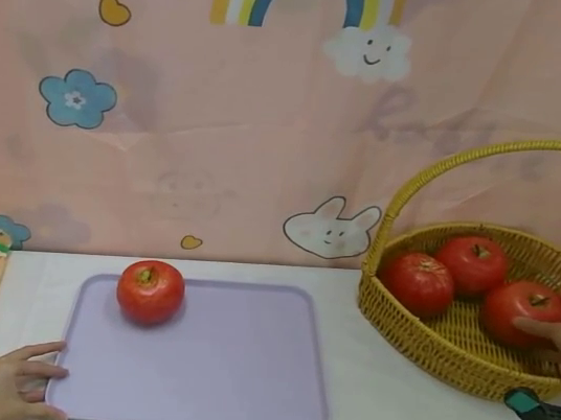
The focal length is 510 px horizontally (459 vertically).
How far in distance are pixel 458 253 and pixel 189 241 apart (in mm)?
343

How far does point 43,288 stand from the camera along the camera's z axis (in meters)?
0.627

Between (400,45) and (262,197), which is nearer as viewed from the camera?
(400,45)

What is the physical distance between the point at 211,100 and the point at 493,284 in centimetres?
42.4

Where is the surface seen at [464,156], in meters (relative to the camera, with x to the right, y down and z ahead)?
(0.166, -0.055, 0.519)

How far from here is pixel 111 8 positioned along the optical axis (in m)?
0.474

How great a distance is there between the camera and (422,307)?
2.087ft

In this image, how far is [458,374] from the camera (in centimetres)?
59.0

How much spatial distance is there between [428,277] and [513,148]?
0.649ft

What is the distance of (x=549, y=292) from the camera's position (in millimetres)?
638

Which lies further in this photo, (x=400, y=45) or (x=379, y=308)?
(x=379, y=308)

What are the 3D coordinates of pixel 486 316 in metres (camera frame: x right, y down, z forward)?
(0.236, 0.140, 0.659)

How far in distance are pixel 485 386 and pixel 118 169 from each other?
1.600 feet

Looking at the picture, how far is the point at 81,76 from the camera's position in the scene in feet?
1.697

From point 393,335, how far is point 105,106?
0.446 metres

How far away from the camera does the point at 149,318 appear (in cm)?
58.4

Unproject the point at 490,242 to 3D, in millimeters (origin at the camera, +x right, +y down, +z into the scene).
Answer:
(253, 46, 697)

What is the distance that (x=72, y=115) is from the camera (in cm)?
54.6

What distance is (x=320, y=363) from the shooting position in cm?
59.9

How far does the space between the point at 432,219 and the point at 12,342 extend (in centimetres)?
56.6
